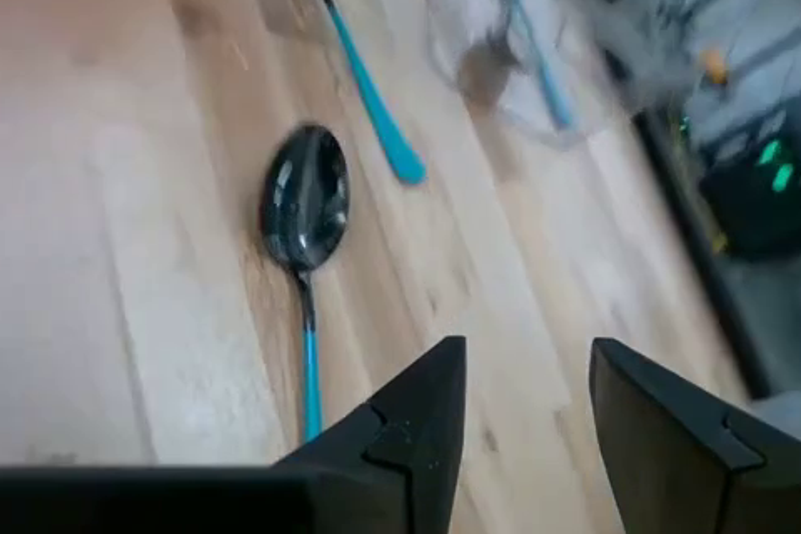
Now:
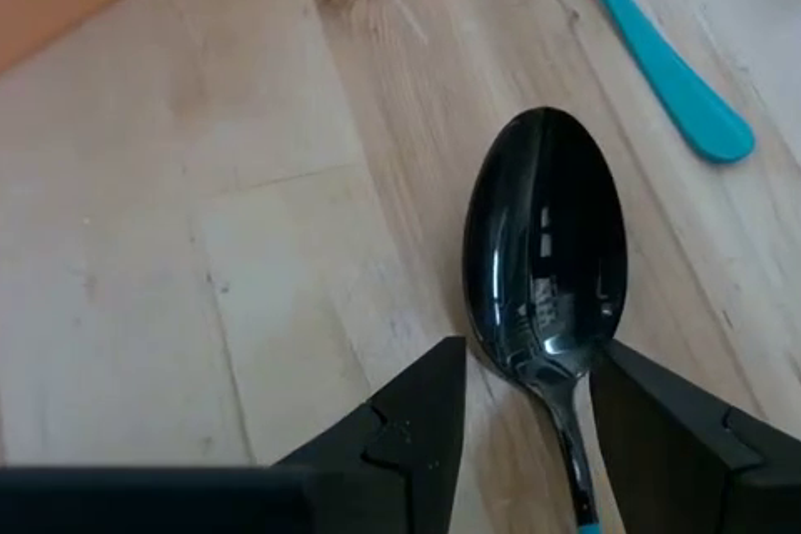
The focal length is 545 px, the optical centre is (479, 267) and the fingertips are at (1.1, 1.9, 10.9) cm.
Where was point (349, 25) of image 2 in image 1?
[202, 47]
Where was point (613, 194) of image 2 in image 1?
[347, 183]
